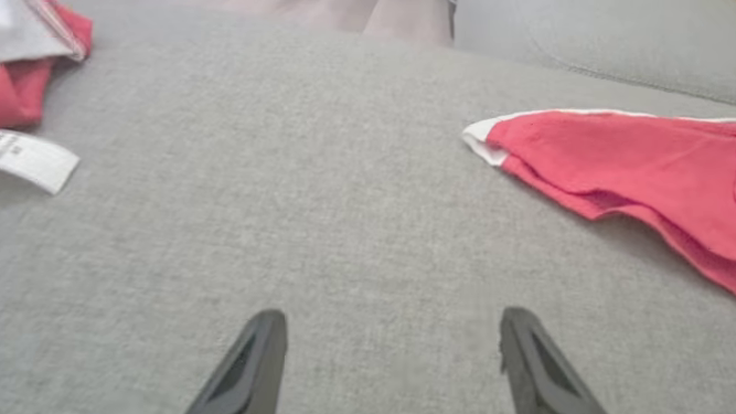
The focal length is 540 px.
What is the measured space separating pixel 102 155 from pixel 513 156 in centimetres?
17.6

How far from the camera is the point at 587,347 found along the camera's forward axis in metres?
0.172

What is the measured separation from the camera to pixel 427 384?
0.154 meters

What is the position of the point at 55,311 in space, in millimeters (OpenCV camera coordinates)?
(-93, 31, 161)

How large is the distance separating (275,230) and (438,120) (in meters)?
0.126

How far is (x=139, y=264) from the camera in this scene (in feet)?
0.591

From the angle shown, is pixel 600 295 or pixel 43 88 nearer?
pixel 600 295

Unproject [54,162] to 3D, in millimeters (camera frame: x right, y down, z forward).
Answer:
(-118, -16, 211)

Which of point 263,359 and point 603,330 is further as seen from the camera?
point 603,330

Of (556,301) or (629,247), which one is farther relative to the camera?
(629,247)

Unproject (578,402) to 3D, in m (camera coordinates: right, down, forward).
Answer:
(0.031, 0.029, 0.076)

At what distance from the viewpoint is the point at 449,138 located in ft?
0.896

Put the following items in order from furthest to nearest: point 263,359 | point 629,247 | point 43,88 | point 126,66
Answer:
point 126,66 > point 43,88 > point 629,247 > point 263,359

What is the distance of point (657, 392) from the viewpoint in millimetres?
161

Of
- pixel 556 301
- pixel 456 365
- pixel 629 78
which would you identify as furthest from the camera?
pixel 629 78

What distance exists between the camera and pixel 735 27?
779mm

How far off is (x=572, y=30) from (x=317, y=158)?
0.541m

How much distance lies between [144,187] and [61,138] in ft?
0.171

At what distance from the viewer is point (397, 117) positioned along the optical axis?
0.286 metres

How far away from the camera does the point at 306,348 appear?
0.160m

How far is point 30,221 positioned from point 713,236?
0.257 m

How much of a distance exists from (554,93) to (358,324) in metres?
0.251

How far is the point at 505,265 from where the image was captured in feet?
0.653
